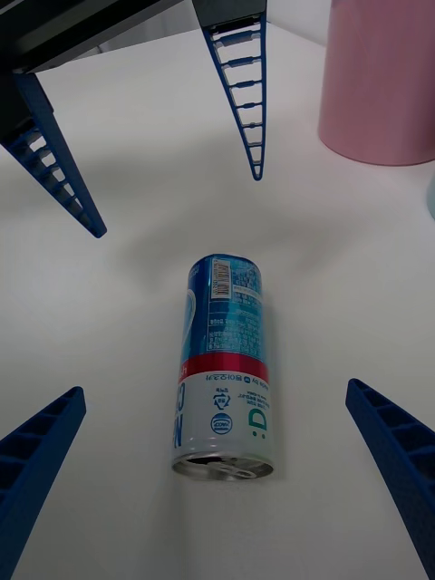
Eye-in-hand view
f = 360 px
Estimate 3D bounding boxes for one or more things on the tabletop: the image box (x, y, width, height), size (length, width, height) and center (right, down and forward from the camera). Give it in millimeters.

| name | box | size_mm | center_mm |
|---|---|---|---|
| blue and white can | [172, 255, 102, 225] | [126, 50, 51] | [5, 43, 217] |

